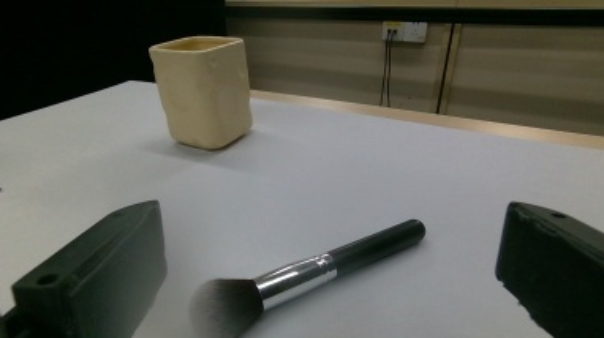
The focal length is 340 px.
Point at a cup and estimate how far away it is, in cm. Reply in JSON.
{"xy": [200, 63], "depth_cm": 33.2}
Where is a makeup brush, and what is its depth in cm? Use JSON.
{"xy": [230, 300], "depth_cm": 18.3}
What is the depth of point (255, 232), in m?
0.26
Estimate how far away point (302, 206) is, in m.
0.29
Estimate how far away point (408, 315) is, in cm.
19.6
